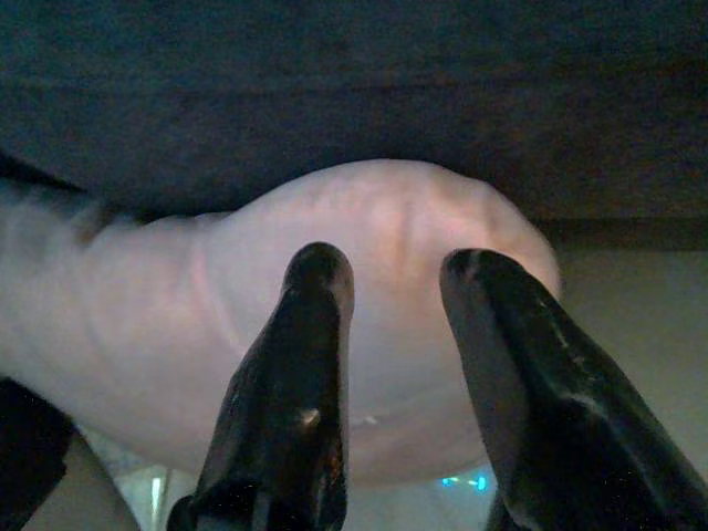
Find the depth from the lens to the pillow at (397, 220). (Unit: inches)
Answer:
5.8 in.
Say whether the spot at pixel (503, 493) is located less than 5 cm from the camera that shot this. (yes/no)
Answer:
no
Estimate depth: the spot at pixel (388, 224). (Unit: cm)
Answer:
Estimated at 14.7 cm.
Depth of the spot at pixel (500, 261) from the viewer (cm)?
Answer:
About 8.7 cm from the camera.
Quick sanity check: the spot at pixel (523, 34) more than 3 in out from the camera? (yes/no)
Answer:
yes
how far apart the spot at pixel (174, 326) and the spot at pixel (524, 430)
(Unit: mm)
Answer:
Around 173 mm.
